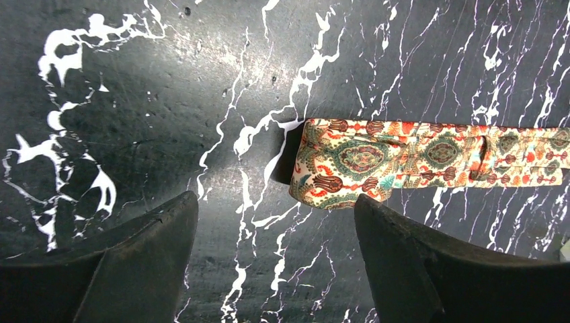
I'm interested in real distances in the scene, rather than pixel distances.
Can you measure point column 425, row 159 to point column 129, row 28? 24.4 centimetres.
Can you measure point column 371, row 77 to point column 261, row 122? 9.6 centimetres.
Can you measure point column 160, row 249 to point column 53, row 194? 9.8 centimetres.
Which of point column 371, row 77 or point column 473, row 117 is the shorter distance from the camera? Point column 371, row 77.
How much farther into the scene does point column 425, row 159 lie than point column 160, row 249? 15.5 centimetres.
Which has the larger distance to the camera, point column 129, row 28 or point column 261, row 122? Point column 261, row 122.
